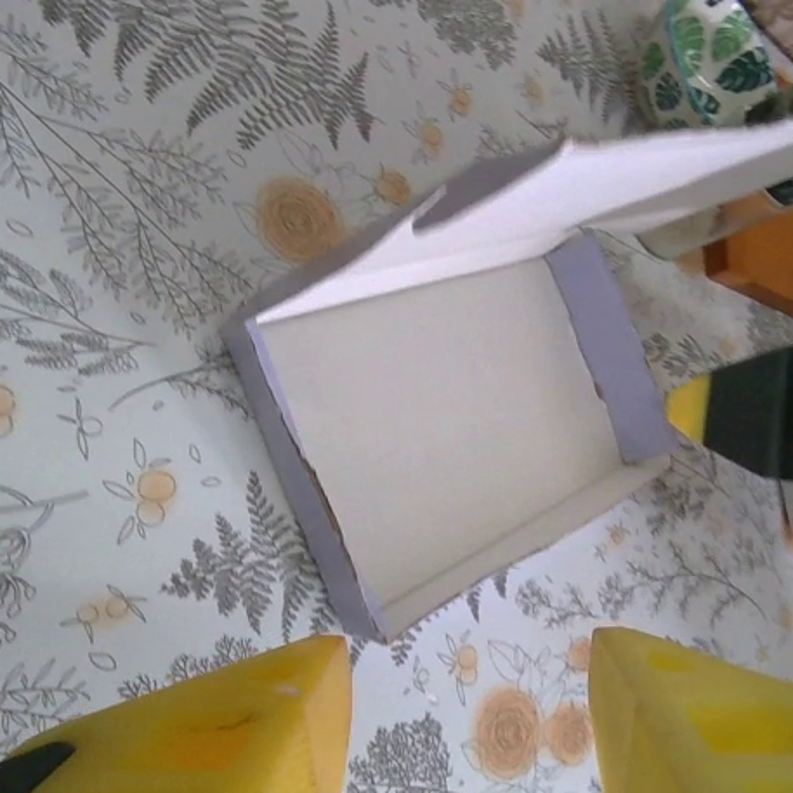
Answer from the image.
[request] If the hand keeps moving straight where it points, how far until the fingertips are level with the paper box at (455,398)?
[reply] Still 23.3 centimeters.
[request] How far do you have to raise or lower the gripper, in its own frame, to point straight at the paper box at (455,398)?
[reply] Go 6.5 centimeters down.
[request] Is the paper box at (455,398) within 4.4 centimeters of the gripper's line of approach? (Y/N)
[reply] N
